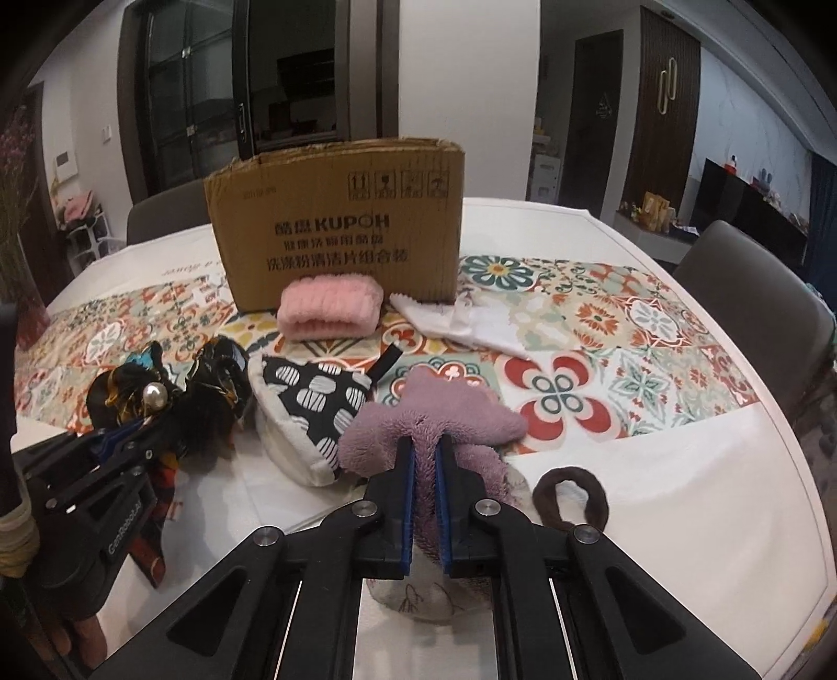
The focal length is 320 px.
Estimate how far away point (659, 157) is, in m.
1.64
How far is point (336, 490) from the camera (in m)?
0.17
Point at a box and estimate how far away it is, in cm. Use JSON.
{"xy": [376, 208], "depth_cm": 24.6}
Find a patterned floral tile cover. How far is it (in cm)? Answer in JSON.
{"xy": [626, 362], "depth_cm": 26.3}
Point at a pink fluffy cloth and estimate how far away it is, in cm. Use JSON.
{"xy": [320, 308], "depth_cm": 25.5}
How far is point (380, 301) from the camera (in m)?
0.28
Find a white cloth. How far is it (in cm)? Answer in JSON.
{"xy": [475, 319], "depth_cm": 29.0}
